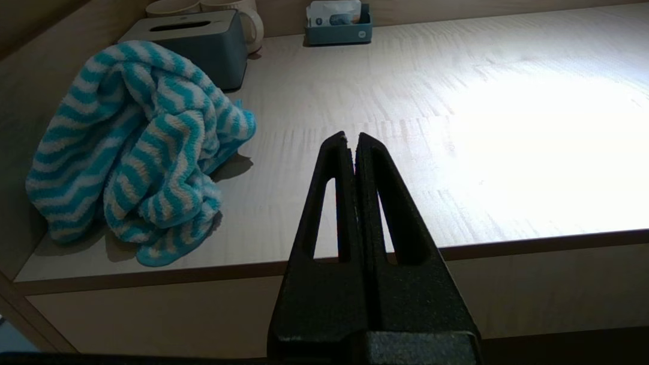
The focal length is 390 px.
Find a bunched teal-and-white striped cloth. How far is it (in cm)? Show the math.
Pixel: (136, 150)
Edge pixels: (111, 230), (178, 54)
Size in the image = sqrt((178 - 111)**2 + (230 - 54)**2) = 188 px
Real size ~ 15.8 cm
Depth = focal length * real size / size in the image = 390 * 15.8 / 188 = 32.8 cm
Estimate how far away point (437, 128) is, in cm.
45.4
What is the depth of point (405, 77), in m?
0.562
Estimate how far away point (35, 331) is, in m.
0.375
